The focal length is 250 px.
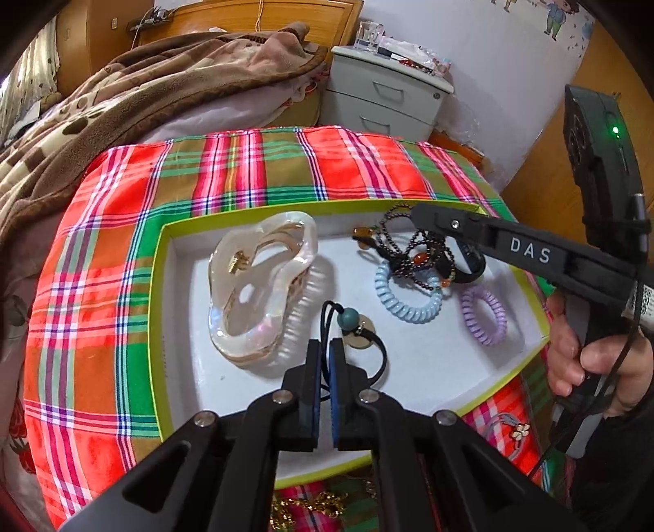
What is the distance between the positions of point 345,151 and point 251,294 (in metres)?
0.19

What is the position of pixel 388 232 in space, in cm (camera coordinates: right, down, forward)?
(5.4, -4.1, 20.4)

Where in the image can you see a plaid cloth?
(102, 254)

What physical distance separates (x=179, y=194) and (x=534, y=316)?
1.116 ft

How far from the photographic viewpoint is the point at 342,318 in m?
0.15

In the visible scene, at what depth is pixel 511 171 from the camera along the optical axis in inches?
39.48

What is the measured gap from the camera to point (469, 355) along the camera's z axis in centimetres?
16.0

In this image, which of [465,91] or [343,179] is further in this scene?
[465,91]

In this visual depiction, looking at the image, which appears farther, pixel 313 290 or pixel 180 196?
pixel 180 196

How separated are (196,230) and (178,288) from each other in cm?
4.0

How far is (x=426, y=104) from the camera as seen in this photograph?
615 millimetres

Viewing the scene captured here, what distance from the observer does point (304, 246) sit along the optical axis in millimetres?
133

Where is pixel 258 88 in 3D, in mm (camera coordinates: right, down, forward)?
(-143, -421, 418)

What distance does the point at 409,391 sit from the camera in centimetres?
13.9

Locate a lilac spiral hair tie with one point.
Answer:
(484, 313)

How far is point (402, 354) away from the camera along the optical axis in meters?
0.15

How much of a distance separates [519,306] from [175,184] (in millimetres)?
344

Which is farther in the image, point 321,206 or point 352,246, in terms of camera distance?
point 352,246

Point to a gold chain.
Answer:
[315, 508]

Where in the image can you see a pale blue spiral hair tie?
(409,305)

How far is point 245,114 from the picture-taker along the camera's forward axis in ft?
1.39
